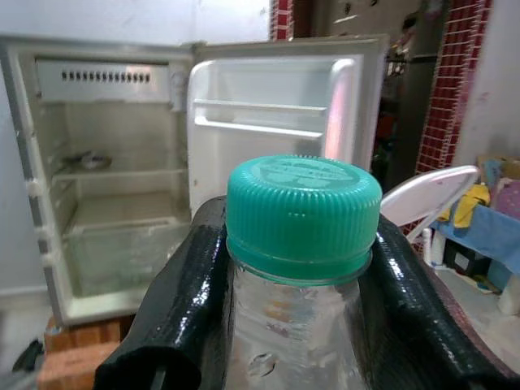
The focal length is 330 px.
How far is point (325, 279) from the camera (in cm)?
6.3
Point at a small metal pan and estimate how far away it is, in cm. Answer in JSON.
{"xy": [88, 161], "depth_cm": 96.0}
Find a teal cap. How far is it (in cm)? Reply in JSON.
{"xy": [302, 214], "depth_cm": 5.9}
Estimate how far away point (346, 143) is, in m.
0.583
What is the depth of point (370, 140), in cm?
60.7
